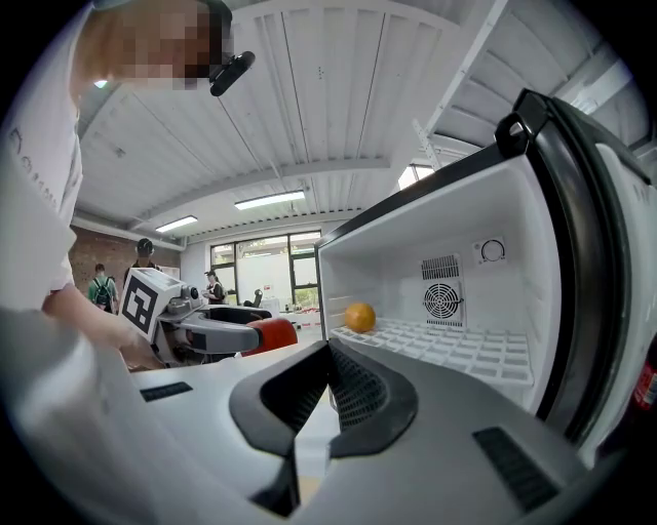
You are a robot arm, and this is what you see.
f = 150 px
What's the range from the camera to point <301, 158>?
1.96 m
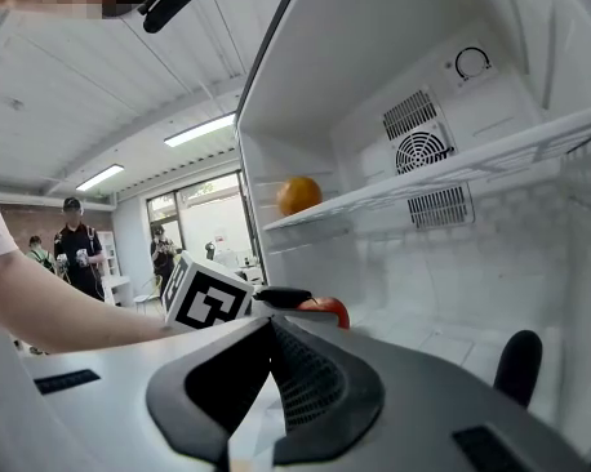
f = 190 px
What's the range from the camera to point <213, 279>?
0.17 m
